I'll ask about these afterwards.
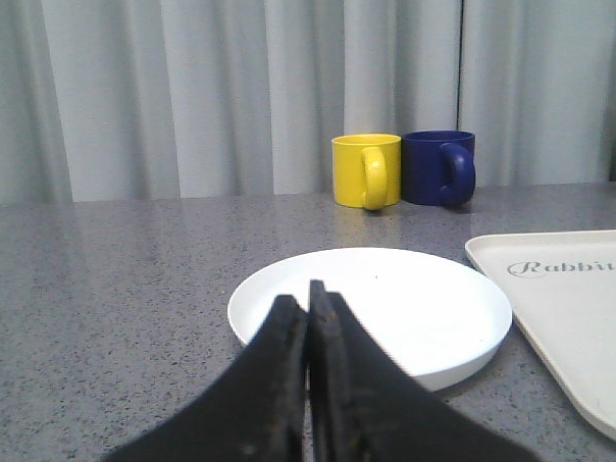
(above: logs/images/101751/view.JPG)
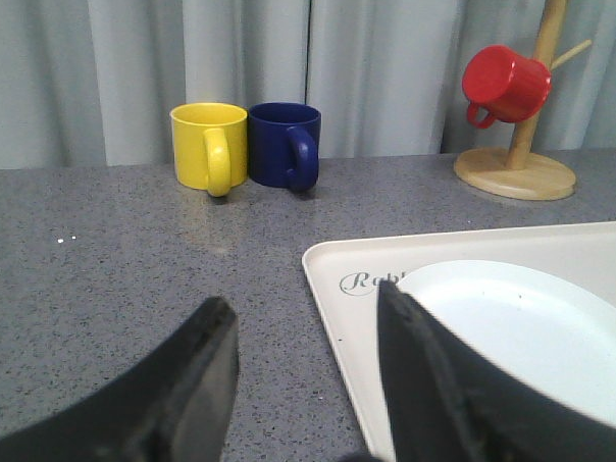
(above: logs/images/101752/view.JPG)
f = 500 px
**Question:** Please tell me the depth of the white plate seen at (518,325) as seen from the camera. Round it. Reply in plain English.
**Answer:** The range from the camera to the white plate seen at (518,325) is 0.39 m.

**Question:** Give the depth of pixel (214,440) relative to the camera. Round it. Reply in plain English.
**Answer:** Pixel (214,440) lies at roughly 0.10 m from the camera.

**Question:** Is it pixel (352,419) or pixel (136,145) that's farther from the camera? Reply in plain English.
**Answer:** Out of pixel (352,419) and pixel (136,145), the one further from the camera is pixel (136,145).

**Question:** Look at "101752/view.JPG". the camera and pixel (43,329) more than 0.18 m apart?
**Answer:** yes

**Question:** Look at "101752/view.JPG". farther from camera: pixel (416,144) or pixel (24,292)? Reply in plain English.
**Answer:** From the camera's viewpoint, the farther of pixel (416,144) and pixel (24,292) is pixel (416,144).

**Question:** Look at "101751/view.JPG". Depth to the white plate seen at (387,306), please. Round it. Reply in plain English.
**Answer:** In camera coordinates, the white plate seen at (387,306) has a depth of 0.37 m.

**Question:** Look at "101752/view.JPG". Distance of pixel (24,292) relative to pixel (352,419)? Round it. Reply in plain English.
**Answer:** The actual distance between pixel (352,419) and pixel (24,292) is close to 0.28 m.

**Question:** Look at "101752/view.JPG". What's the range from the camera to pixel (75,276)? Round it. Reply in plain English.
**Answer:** In camera coordinates, pixel (75,276) has a depth of 0.43 m.

